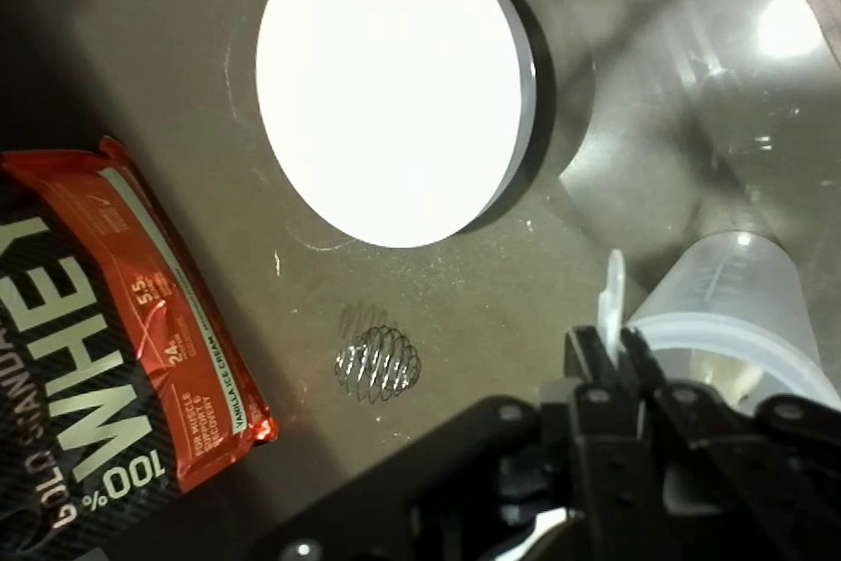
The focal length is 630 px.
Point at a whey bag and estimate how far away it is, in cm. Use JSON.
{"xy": [104, 409], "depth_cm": 43.9}
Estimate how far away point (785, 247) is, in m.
0.344
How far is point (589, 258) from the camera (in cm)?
39.2
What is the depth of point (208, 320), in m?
0.520
